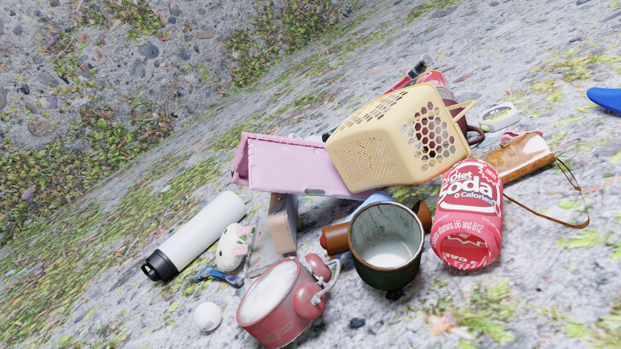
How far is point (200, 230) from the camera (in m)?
0.888
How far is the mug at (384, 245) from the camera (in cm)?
52.9
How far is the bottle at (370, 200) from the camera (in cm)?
64.5
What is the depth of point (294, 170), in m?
0.669
